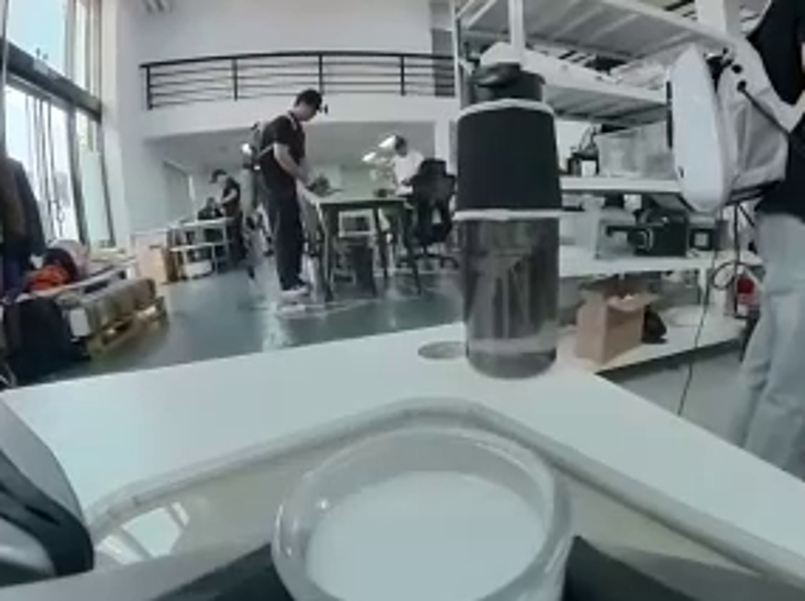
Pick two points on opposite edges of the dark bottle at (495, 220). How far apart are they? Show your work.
Real span ≈ 8.2 cm
Endpoints: (456, 220), (557, 220)
Span in the image = 557 − 456 = 101 px
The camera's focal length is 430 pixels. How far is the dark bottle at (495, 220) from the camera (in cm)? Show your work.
Depth = focal length × real span ÷ span in the image = 430 × 8.2 ÷ 101 = 34.9 cm
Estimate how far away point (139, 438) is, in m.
0.284
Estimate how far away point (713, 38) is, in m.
1.792
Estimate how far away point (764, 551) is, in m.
0.148
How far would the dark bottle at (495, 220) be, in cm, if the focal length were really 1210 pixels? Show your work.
Depth = focal length × real span ÷ span in the image = 1210 × 8.2 ÷ 101 = 98.2 cm
